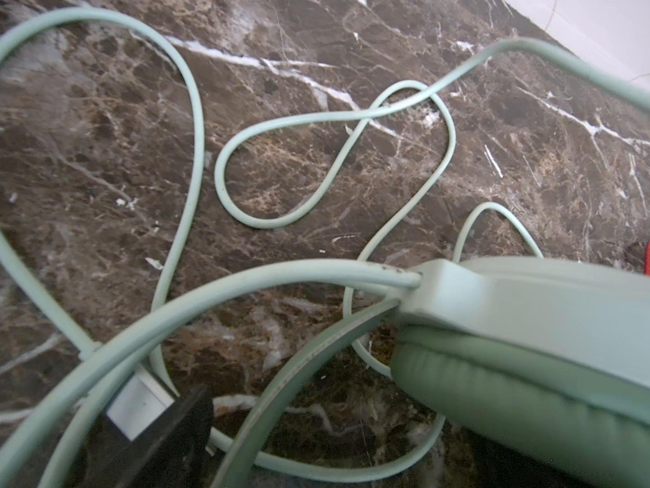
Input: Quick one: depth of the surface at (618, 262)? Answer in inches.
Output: 9.0 in.
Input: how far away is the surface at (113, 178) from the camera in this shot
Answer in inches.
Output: 4.7 in.
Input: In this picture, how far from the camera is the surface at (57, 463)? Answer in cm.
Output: 9.4 cm.
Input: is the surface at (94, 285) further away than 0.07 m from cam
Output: Yes.
